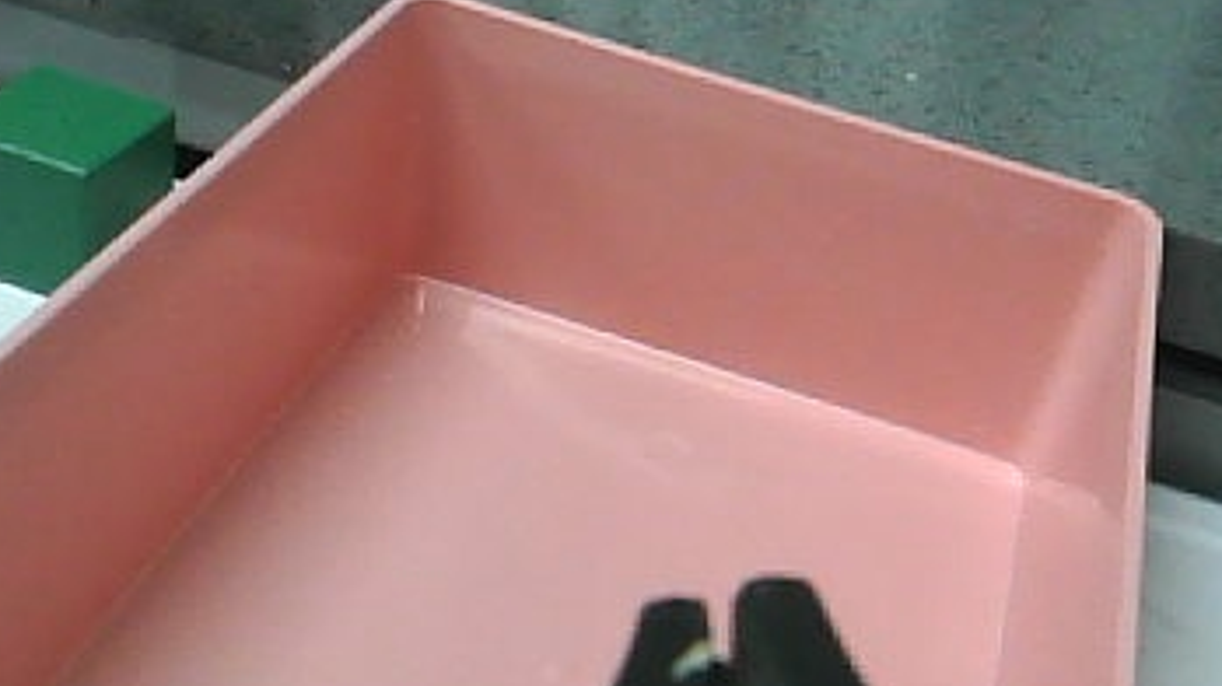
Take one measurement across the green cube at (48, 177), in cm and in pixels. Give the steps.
Actual size ≈ 6.6 cm
Endpoints: (14, 281), (82, 78)
Apparent size = √((82 − 14)² + (281 − 78)²) = 214 px
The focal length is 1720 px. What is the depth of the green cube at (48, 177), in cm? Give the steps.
Depth = focal length × actual size / apparent size = 1720 × 6.6 / 214 = 53.0 cm
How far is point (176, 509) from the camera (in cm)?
44.2
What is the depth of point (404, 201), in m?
0.55
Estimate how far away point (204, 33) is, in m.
0.56
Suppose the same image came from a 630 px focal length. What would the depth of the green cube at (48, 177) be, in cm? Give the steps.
Depth = focal length × actual size / apparent size = 630 × 6.6 / 214 = 19.4 cm
